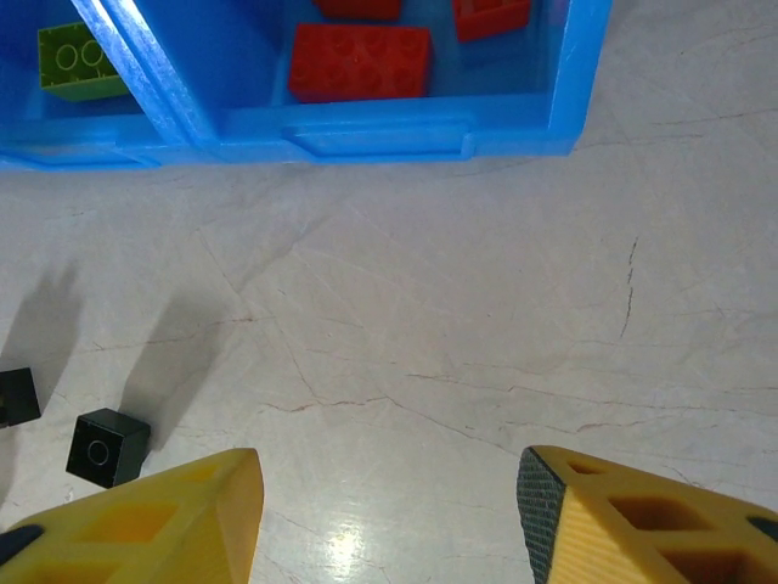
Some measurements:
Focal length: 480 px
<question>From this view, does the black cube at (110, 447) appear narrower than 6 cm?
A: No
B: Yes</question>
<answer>B</answer>
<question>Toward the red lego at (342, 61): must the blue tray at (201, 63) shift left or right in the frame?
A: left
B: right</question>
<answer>B</answer>
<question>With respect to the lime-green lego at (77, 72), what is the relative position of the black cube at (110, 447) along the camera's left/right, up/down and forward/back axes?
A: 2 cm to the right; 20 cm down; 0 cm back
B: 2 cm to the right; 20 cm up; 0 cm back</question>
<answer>A</answer>
